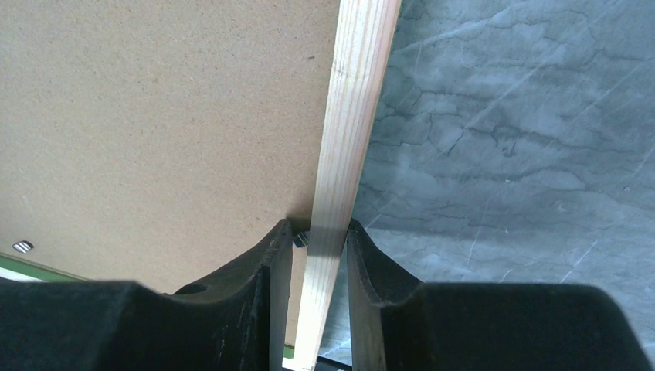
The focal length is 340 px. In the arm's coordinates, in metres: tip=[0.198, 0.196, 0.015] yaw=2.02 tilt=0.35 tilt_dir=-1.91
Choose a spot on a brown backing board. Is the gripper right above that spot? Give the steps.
Brown backing board: pixel (162, 93)
Where the gripper would land: (320, 226)
Offset right in the picture: about -0.060 m
Offset up in the picture: about 0.057 m
Picture right, in the arm's axes = (cos(yaw), sin(yaw)) = (cos(2.02), sin(2.02)) = (-0.434, 0.901)
Picture up, in the arm's axes = (-sin(yaw), cos(yaw)) = (-0.901, -0.434)
Move = offset right * picture right + offset up * picture up = -0.060 * (-0.434, 0.901) + 0.057 * (-0.901, -0.434) = (-0.025, -0.079) m
Target = tip + move = (0.198, 0.196) + (-0.025, -0.079) = (0.173, 0.117) m
Length of the move = sqrt((-0.025)^2 + (-0.079)^2) = 0.083 m
Lined up (within 0.02 m)? 0.083 >= 0.02, so no
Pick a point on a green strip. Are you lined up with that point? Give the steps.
Green strip: pixel (23, 267)
Where the gripper would land: (320, 226)
Offset right in the picture: about -0.224 m
Offset up in the picture: about -0.087 m
Picture right, in the arm's axes = (cos(yaw), sin(yaw)) = (cos(2.02), sin(2.02)) = (-0.434, 0.901)
Picture up, in the arm's axes = (-sin(yaw), cos(yaw)) = (-0.901, -0.434)
Move = offset right * picture right + offset up * picture up = -0.224 * (-0.434, 0.901) + (-0.087) * (-0.901, -0.434) = (0.176, -0.164) m
Target = tip + move = (0.198, 0.196) + (0.176, -0.164) = (0.374, 0.032) m
Length of the move = sqrt(0.176^2 + (-0.164)^2) = 0.241 m
Lined up (within 0.02 m)? 0.241 >= 0.02, so no
